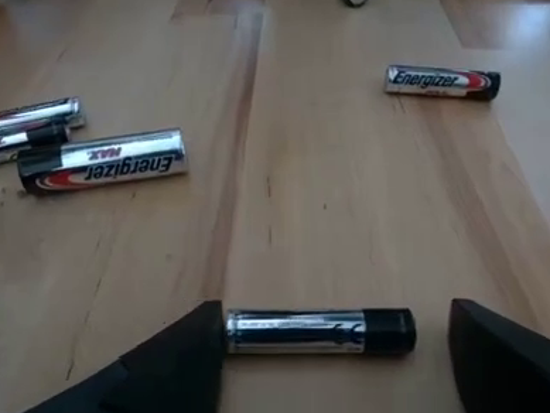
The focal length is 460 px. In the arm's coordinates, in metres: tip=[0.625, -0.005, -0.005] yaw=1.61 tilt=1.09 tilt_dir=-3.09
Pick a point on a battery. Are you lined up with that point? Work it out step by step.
Battery: pixel (318, 331)
Spot straight below the gripper: (327, 318)
Offset right in the image ≈ -0.002 m
Offset up in the image ≈ -0.004 m
Image right, in the arm's axes = (cos(yaw), sin(yaw)) = (cos(1.61), sin(1.61)) = (-0.039, 0.999)
Image up, in the arm's axes = (-sin(yaw), cos(yaw)) = (-0.999, -0.039)
Move = offset right × image right + offset up × image up = -0.002 × (-0.039, 0.999) + (-0.004) × (-0.999, -0.039) = (0.004, -0.002) m
Goal = tip + move = (0.625, -0.005) + (0.004, -0.002) = (0.629, -0.007) m
Distance to move = √(0.004² + (-0.002)²) = 0.004 m
Lined up (within 0.02 m)? 0.004 < 0.02, so yes
